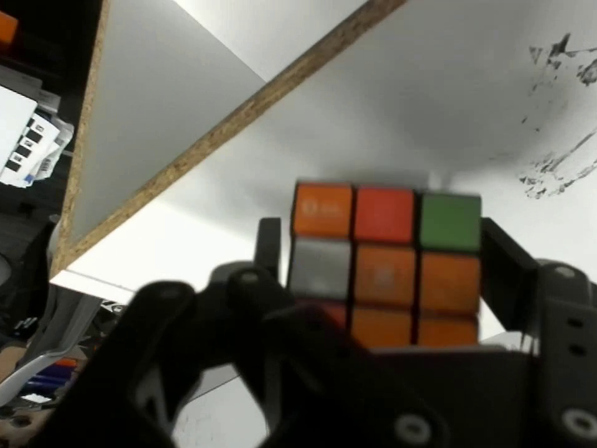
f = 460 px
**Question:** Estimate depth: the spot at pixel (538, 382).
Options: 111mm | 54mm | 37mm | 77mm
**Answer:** 77mm

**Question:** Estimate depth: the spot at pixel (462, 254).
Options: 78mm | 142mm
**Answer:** 142mm

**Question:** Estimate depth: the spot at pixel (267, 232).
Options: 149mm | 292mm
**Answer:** 149mm

